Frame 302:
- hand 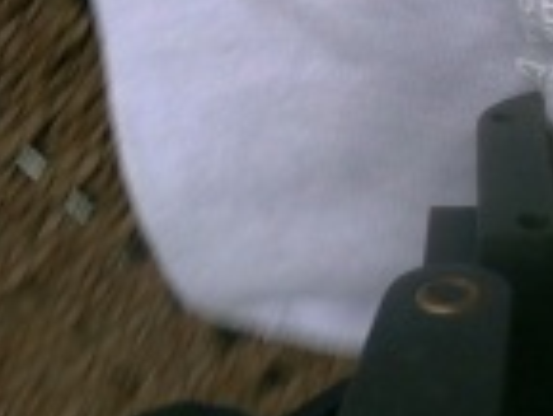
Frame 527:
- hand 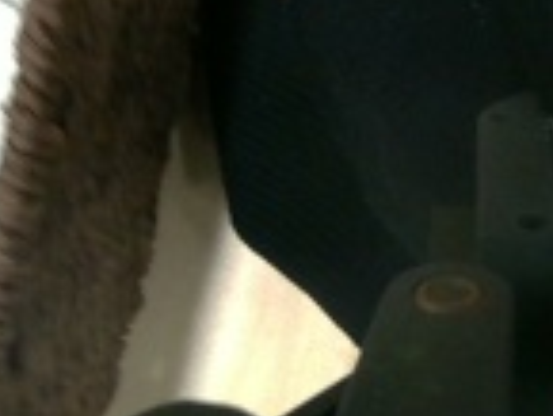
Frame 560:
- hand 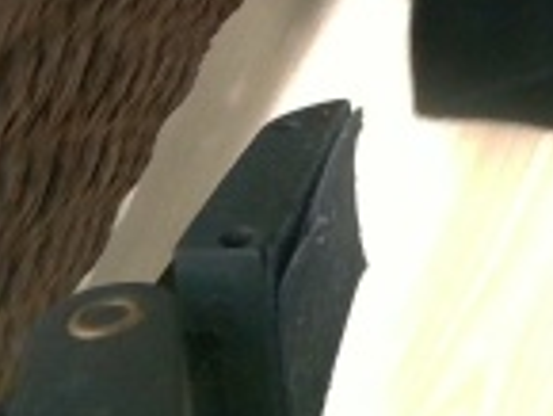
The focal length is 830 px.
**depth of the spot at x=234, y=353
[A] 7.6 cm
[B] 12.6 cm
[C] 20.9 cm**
A

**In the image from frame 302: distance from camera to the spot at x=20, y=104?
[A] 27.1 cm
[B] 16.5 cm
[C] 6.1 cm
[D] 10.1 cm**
B

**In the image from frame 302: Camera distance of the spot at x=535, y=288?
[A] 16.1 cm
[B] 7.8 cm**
B

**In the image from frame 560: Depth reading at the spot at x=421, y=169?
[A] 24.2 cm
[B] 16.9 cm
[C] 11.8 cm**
A

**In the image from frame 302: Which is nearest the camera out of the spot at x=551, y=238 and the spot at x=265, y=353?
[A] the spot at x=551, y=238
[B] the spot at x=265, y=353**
A

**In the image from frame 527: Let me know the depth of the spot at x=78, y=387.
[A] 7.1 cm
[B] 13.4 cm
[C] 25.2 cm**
C

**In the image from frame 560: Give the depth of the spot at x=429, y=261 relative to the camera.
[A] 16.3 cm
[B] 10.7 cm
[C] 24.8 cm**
C

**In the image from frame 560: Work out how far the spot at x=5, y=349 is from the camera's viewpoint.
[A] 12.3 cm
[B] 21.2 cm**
B

